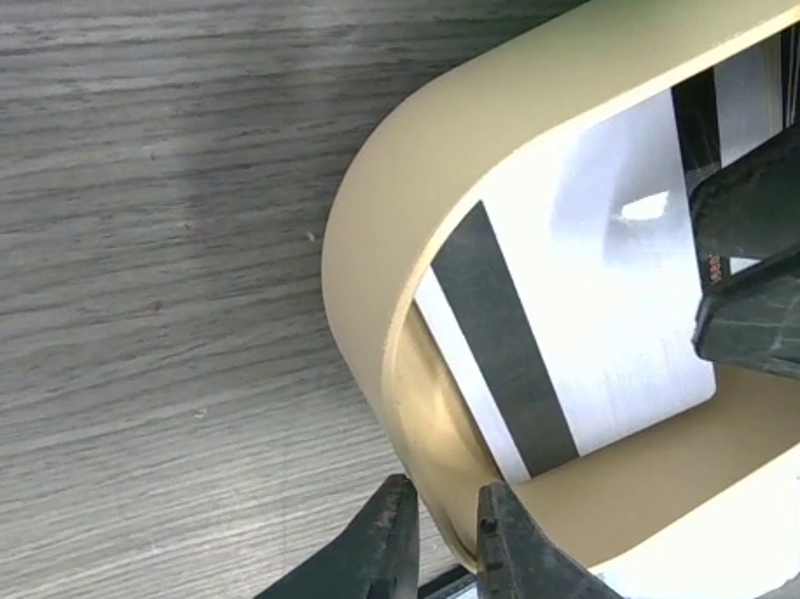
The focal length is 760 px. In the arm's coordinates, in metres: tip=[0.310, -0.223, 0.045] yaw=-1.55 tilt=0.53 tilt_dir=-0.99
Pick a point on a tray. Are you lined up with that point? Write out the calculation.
Tray: pixel (502, 131)
Spot straight below the gripper: (434, 474)
Offset right in the picture ≈ 0.004 m
Offset up in the picture ≈ 0.071 m
Picture right, in the arm's axes = (cos(yaw), sin(yaw)) = (cos(-1.55), sin(-1.55)) = (0.021, -1.000)
Picture up, in the arm's axes = (-sin(yaw), cos(yaw)) = (1.000, 0.021)
Move = offset right · picture right + offset up · picture up = 0.004 · (0.021, -1.000) + 0.071 · (1.000, 0.021) = (0.071, -0.003) m
New position = tip + move = (0.310, -0.223) + (0.071, -0.003) = (0.381, -0.226) m
Length of the move = √(0.071² + (-0.003)²) = 0.071 m
Lined up (within 0.02 m)? 0.071 ≥ 0.02, so no
